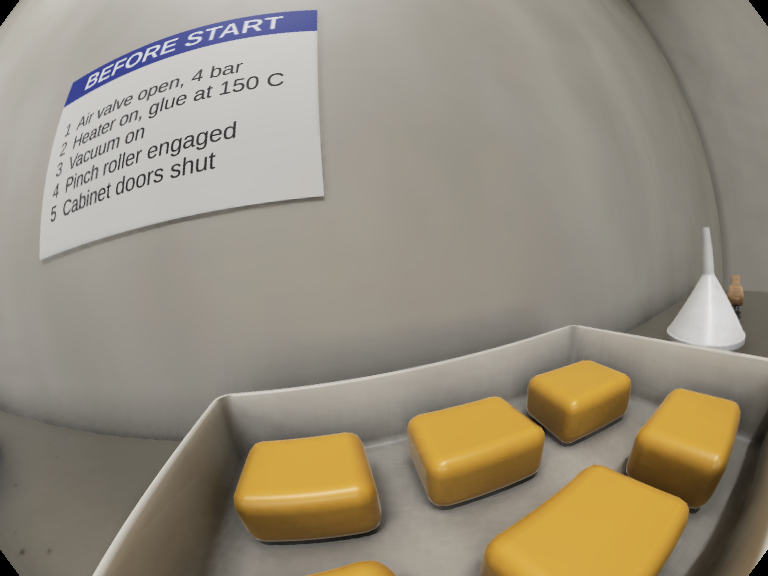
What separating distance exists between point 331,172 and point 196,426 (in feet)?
0.580

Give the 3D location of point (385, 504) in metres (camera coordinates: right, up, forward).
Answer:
(0.001, -0.099, 0.101)

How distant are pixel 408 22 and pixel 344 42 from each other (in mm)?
80

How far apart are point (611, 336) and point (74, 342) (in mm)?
436

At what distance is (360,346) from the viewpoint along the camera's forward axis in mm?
194

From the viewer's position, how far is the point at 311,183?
0.181 m

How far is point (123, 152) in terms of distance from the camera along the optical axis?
14.1cm

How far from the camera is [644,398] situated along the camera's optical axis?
0.387ft

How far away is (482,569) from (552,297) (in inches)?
9.48

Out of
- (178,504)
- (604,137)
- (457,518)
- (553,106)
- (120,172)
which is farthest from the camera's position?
(604,137)

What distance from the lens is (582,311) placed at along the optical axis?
0.248 m

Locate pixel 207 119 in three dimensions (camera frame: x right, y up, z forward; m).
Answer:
(-0.137, 0.131, 0.159)

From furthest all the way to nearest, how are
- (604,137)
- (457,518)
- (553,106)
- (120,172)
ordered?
(604,137)
(553,106)
(120,172)
(457,518)

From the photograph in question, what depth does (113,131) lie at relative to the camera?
0.442 feet

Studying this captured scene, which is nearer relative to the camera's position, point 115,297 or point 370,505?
point 370,505

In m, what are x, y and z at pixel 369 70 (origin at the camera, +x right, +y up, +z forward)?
(-0.012, 0.185, 0.188)

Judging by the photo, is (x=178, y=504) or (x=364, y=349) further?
(x=364, y=349)

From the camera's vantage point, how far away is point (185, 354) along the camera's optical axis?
165 millimetres

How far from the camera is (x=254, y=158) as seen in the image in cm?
17.1

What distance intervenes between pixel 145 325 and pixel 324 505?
183 millimetres

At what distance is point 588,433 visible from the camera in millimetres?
111

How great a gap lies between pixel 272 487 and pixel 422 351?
5.75 inches

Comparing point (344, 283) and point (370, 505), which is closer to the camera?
point (370, 505)
